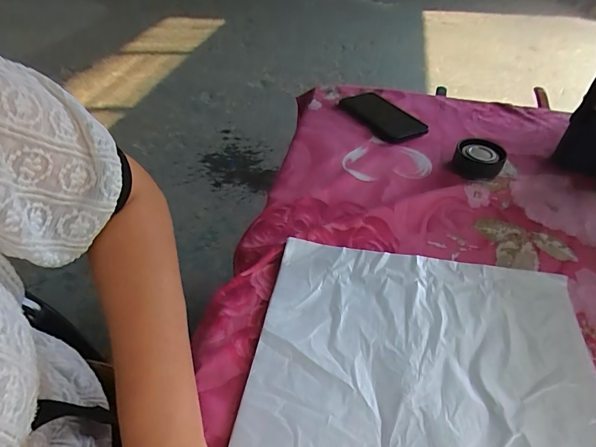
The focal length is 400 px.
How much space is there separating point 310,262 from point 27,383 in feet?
0.88

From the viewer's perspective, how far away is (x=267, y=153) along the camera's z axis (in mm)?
1512

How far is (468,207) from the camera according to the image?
1.675 feet

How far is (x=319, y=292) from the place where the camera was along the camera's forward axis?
16.26 inches

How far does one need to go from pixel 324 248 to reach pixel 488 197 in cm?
24.2

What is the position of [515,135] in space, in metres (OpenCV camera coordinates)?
(0.349, -0.142, 0.635)

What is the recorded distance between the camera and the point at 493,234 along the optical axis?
18.96 inches

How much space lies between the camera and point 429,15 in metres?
1.45

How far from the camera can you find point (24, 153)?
24.4cm

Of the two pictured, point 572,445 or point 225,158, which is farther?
point 225,158

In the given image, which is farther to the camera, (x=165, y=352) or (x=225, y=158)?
(x=225, y=158)

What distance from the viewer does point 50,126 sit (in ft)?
0.84

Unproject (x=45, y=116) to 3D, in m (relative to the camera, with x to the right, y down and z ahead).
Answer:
(-0.162, -0.069, 0.253)

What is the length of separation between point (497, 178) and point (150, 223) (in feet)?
1.49

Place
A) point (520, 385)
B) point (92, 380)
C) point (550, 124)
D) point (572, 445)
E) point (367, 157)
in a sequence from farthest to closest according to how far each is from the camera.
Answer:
point (550, 124), point (367, 157), point (92, 380), point (520, 385), point (572, 445)

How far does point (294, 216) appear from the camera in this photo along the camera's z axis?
503 millimetres

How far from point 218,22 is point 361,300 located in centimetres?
176.7

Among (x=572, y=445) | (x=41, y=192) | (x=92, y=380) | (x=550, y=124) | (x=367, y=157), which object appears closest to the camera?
(x=41, y=192)

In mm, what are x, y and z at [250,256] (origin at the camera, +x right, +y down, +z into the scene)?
(-54, 38, 456)

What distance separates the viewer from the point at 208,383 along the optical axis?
0.35 m

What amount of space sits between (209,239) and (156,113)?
0.78m

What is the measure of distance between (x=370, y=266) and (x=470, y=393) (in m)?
0.15
